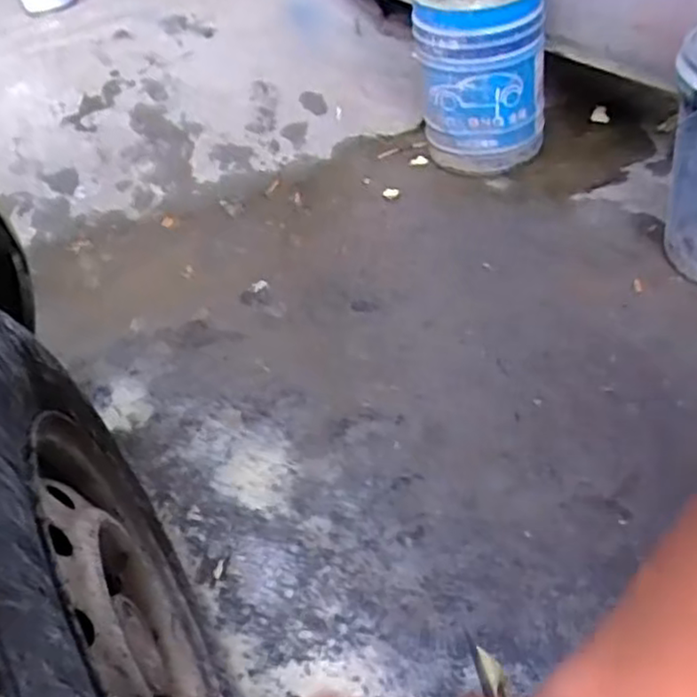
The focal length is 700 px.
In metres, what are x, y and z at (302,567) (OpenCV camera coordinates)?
(-0.057, 0.287, 0.914)

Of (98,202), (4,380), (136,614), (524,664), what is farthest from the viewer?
(98,202)

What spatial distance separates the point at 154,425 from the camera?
3.832 ft

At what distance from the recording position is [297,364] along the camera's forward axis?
1.198 meters

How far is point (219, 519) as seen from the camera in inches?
39.32

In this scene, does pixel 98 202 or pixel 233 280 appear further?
pixel 98 202

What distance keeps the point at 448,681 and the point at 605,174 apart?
114.5 cm

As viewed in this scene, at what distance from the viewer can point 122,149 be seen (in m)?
1.817

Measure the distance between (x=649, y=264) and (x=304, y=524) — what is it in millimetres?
765

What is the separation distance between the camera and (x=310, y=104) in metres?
1.825

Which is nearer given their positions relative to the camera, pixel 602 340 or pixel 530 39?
pixel 602 340

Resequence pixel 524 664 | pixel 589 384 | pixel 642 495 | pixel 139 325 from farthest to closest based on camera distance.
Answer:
1. pixel 139 325
2. pixel 589 384
3. pixel 642 495
4. pixel 524 664

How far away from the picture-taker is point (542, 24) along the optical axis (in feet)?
4.458

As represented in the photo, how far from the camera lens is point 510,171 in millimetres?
1532

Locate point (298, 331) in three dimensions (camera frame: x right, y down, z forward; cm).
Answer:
(-8.3, -2.9, 126.0)

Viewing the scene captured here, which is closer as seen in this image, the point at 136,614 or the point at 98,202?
the point at 136,614

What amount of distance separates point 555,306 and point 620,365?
0.609ft

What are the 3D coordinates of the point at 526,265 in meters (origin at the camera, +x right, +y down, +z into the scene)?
(0.342, -0.159, 1.303)

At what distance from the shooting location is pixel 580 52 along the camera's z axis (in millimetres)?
1446

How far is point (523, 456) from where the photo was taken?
96.8cm

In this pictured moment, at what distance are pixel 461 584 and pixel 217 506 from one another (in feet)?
1.221

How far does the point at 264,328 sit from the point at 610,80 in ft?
3.518

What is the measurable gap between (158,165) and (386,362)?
0.924m
